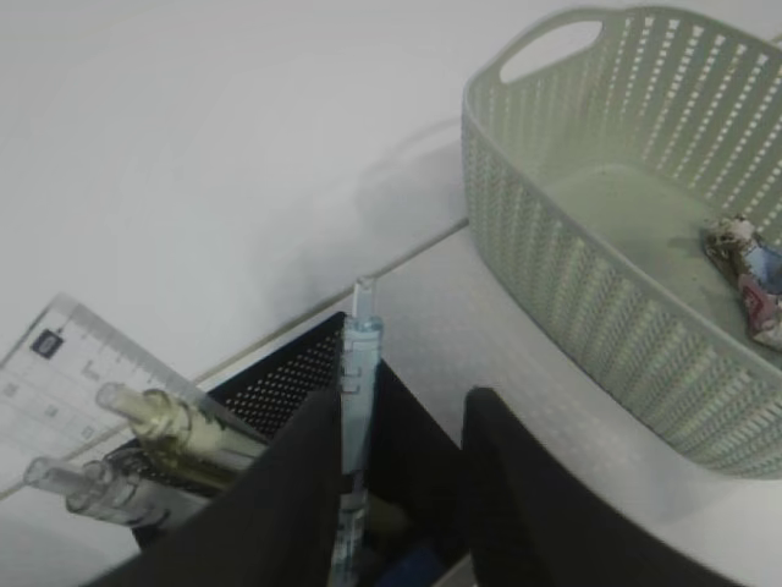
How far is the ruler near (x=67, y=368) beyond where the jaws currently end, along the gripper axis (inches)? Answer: 0.2 inches.
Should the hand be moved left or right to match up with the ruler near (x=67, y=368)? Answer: Left.
